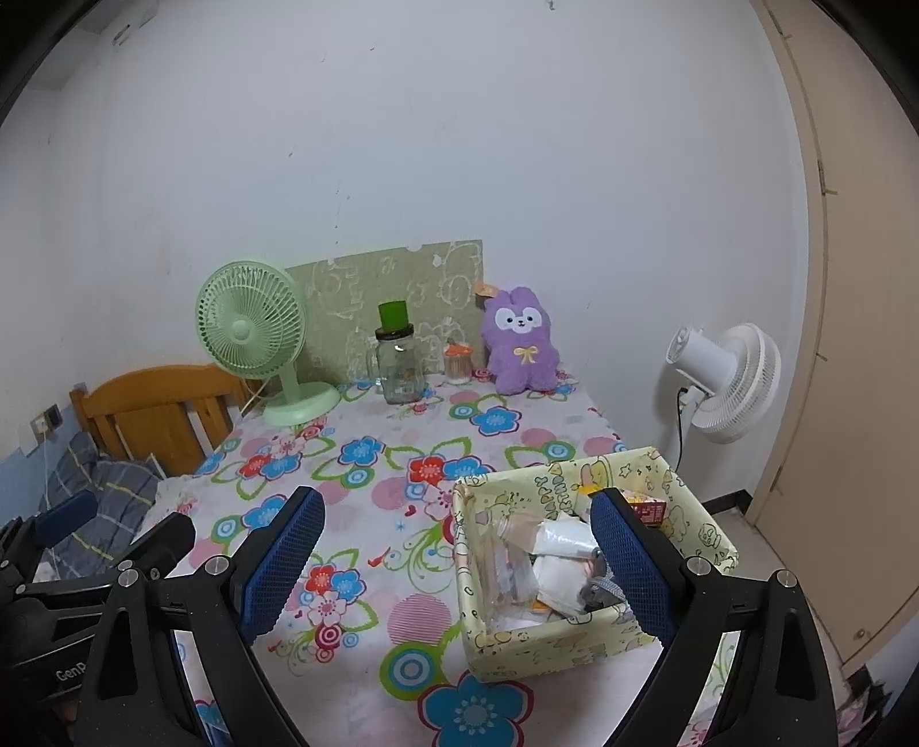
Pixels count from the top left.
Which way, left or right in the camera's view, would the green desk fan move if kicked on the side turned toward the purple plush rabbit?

left

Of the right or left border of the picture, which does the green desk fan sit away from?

right

